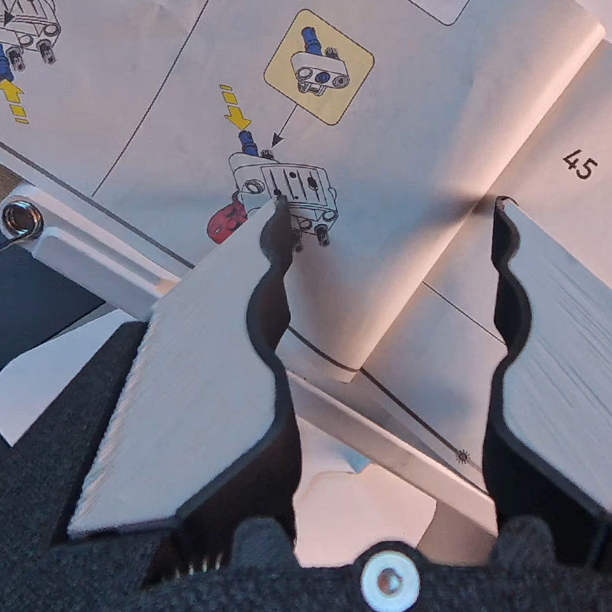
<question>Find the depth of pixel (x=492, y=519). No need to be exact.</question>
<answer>0.16 metres</answer>
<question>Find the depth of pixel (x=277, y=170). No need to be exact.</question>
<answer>0.15 metres</answer>
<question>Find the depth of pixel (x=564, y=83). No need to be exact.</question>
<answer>0.13 metres</answer>
